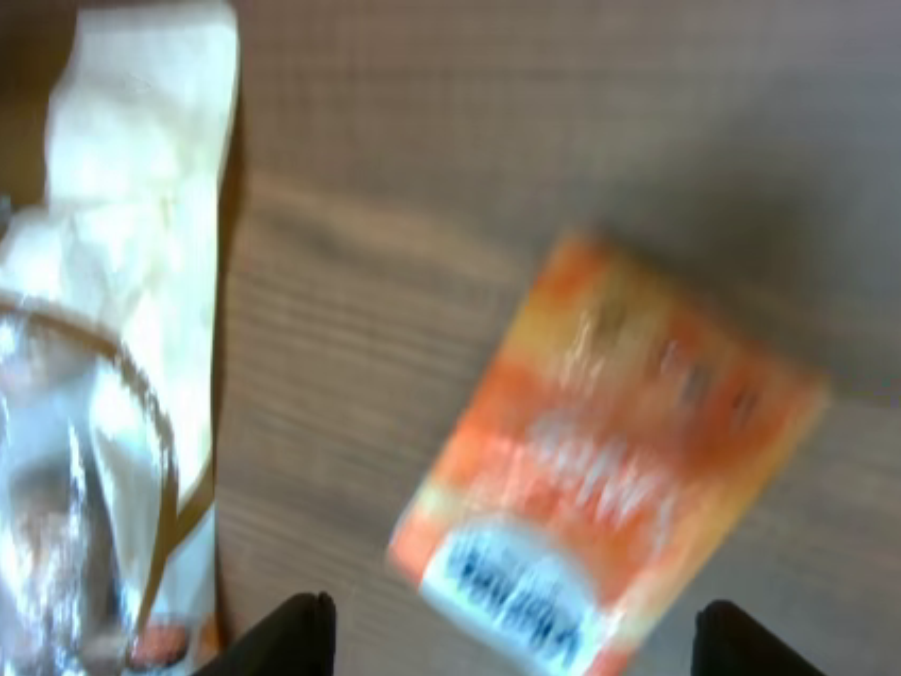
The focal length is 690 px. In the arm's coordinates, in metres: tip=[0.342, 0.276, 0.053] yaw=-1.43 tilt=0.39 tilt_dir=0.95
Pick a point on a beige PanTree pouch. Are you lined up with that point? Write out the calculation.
Beige PanTree pouch: at (37, 145)
Going straight down, the gripper lands at: (571, 541)
Gap right in the image ≈ -0.128 m
Gap up in the image ≈ 0.078 m
Image right, in the arm's axes = (cos(yaw), sin(yaw)) = (cos(-1.43), sin(-1.43)) = (0.140, -0.990)
Image up, in the arm's axes = (-sin(yaw), cos(yaw)) = (0.990, 0.140)
Move = gap right · image right + gap up · image up = -0.128 · (0.140, -0.990) + 0.078 · (0.990, 0.140) = (0.059, 0.138) m
New position = tip + move = (0.342, 0.276) + (0.059, 0.138) = (0.401, 0.414) m
Length of the move = √(0.059² + 0.138²) = 0.150 m
Lined up (within 0.02 m)? 0.150 ≥ 0.02, so no
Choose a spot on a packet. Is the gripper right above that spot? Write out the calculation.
Packet: at (636, 421)
Going straight down, the gripper lands at: (571, 541)
Gap right in the image ≈ 0.011 m
Gap up in the image ≈ 0.023 m
Image right, in the arm's axes = (cos(yaw), sin(yaw)) = (cos(-1.43), sin(-1.43)) = (0.140, -0.990)
Image up, in the arm's axes = (-sin(yaw), cos(yaw)) = (0.990, 0.140)
Move = gap right · image right + gap up · image up = 0.011 · (0.140, -0.990) + 0.023 · (0.990, 0.140) = (0.024, -0.008) m
New position = tip + move = (0.342, 0.276) + (0.024, -0.008) = (0.366, 0.268) m
Length of the move = √(0.024² + (-0.008)²) = 0.025 m
Lined up (within 0.02 m)? 0.025 ≥ 0.02, so no
